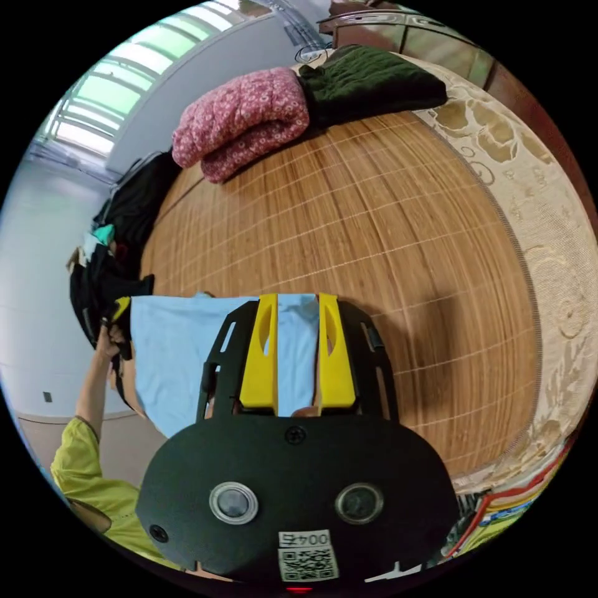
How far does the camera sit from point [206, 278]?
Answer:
~13.3 inches
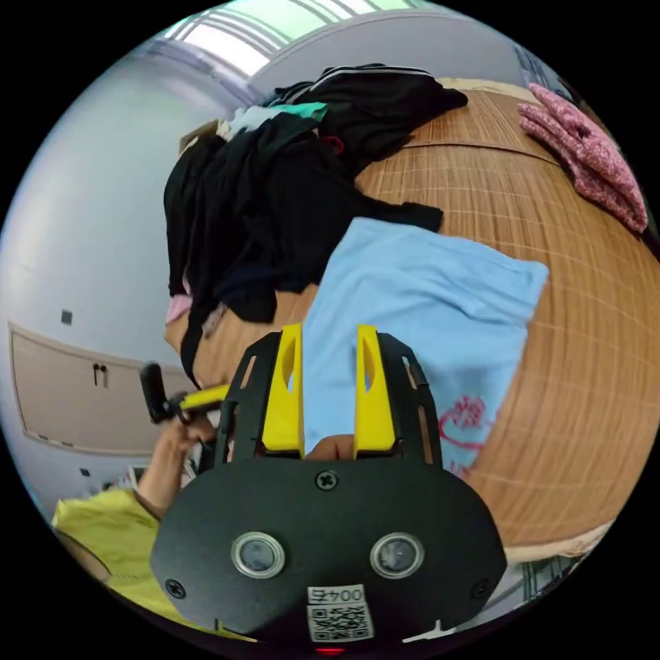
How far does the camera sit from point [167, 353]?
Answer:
~53.5 inches
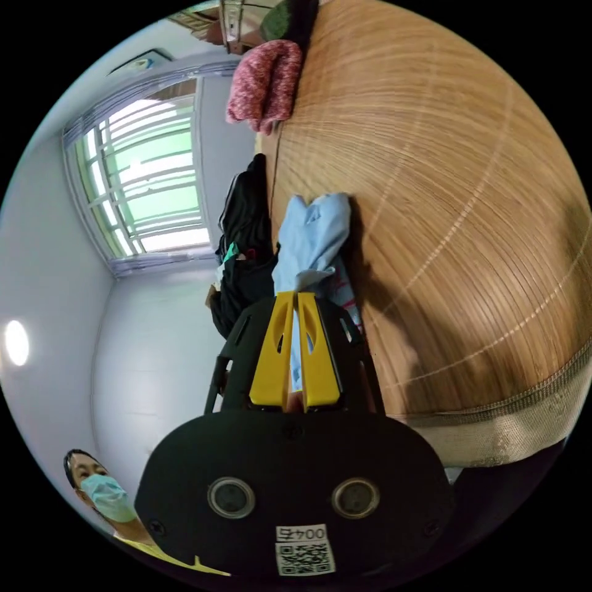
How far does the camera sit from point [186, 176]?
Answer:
~67.5 inches
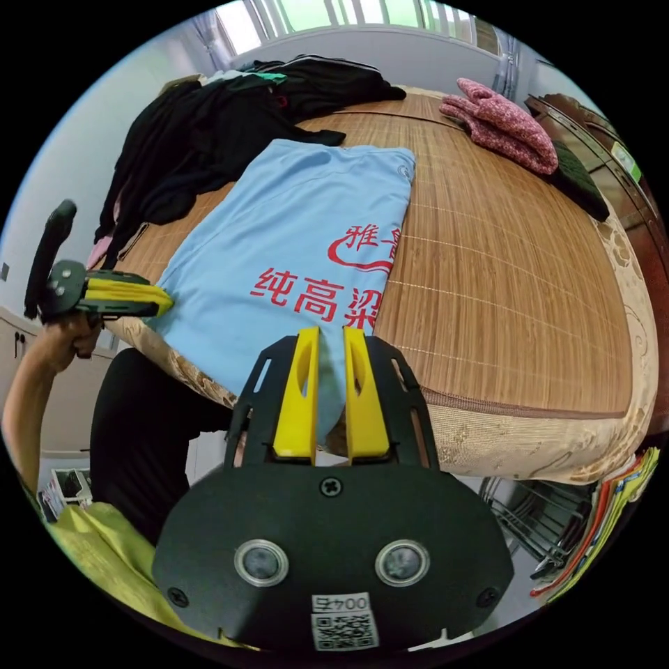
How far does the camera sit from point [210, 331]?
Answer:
~8.9 inches
